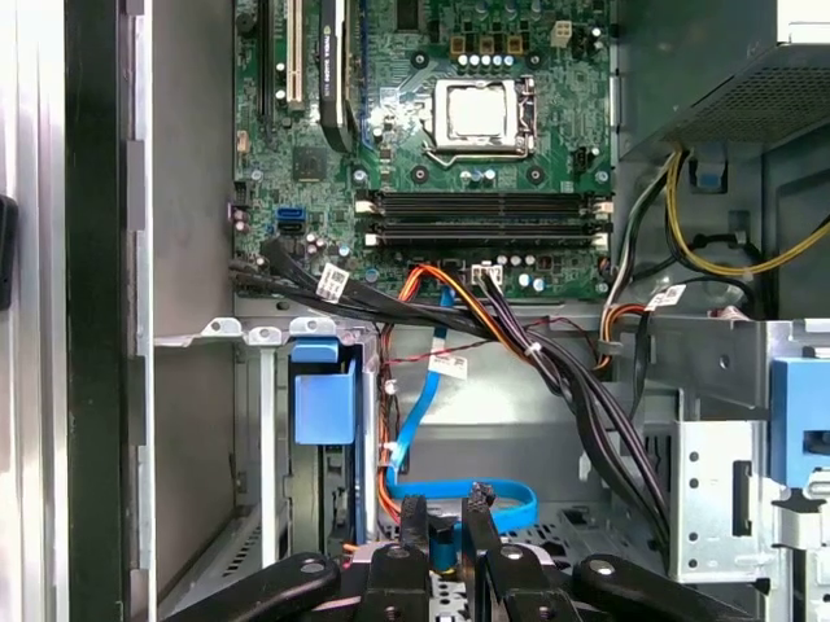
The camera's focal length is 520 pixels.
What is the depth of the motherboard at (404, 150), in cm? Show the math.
Real size ≈ 23.9 cm
Edge pixels: (236, 150), (608, 150)
Apparent size = 608 - 236 = 372 px
Distance from the camera = focal length × real size / apparent size = 520 × 23.9 / 372 = 33.4 cm
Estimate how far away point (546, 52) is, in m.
0.331
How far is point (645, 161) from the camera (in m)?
0.339
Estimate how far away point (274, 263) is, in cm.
28.1
